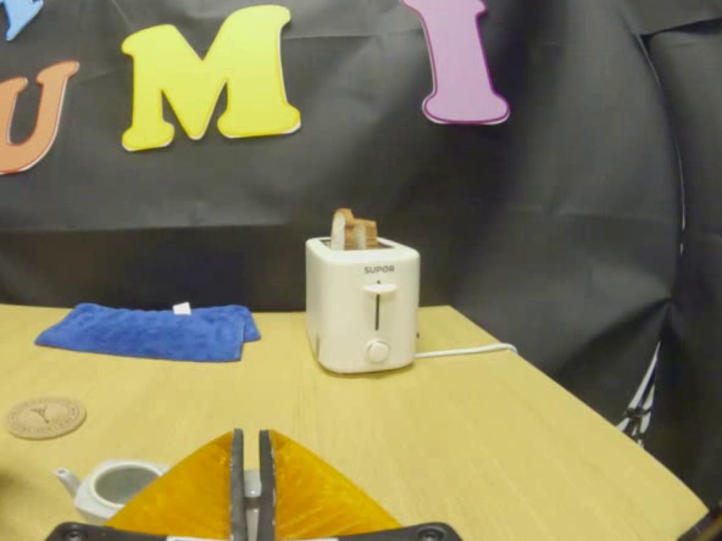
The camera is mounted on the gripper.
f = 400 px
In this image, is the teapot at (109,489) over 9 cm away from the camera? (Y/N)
Y
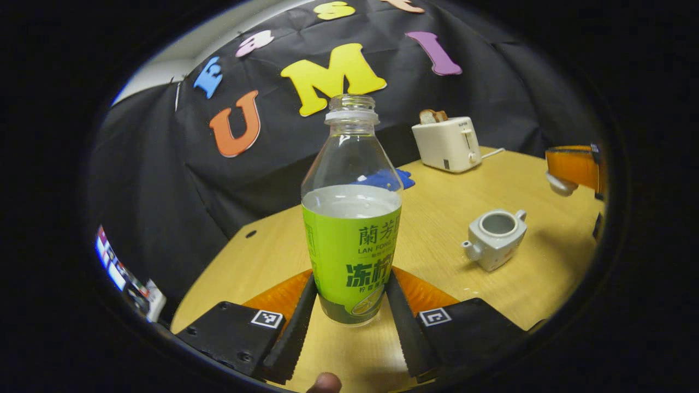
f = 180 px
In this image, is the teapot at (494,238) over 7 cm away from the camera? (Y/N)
Y
